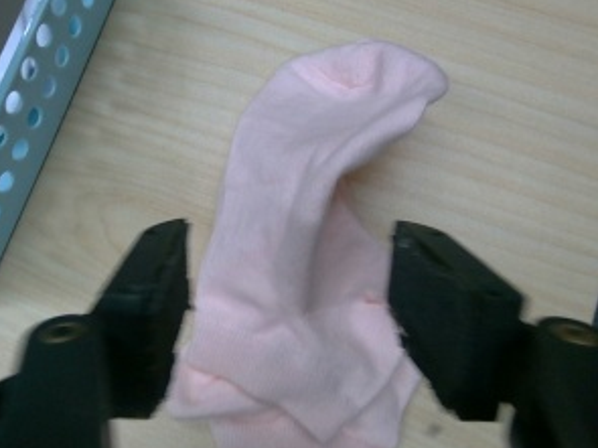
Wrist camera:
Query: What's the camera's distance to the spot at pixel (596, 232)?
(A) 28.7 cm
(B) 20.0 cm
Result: (B)
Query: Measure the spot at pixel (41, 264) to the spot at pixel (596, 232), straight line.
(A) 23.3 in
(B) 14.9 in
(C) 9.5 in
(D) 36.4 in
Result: (C)
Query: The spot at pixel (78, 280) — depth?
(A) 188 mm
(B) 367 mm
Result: (A)
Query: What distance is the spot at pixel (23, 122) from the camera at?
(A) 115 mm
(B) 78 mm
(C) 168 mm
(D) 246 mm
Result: (C)
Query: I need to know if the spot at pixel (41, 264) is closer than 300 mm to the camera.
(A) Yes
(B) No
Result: (A)
